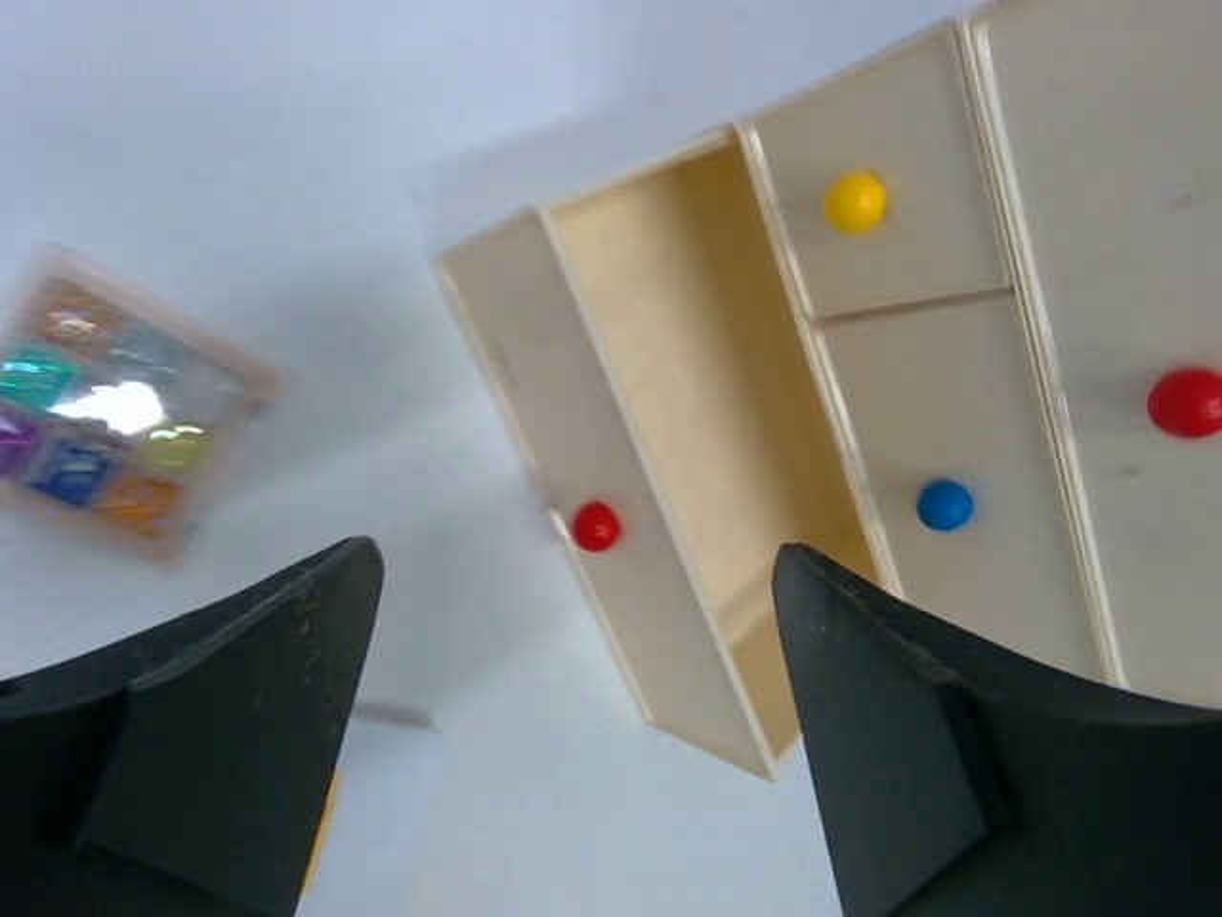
Query: Turn this picture through a full turn: is the colourful eyeshadow palette then on the left or right of it?
Result: left
Query: If I flick the colourful eyeshadow palette sideways toward whichever left-or-right border of the image is closest, does it go left or right?
Result: left
Query: Moving the center of a region of interest from the red knob at (x=1186, y=400) over to the yellow knob at (x=854, y=205), is the horizontal move to the right or left?
Result: left
Query: From the camera's view, to catch the red knob at (x=1186, y=400) before it topples sideways into the blue knob at (x=944, y=507), put the support on its left or right side?
Result: left
Query: A vertical line starts at the photo's centre and slides sideways. To reach a side edge without ever crossing the blue knob at (x=944, y=507), which way should it slide, left or right?
Result: left
Query: To get the yellow knob at (x=854, y=205) out of the picture by the shortest sideways route, do I slide it right or left?
Result: right
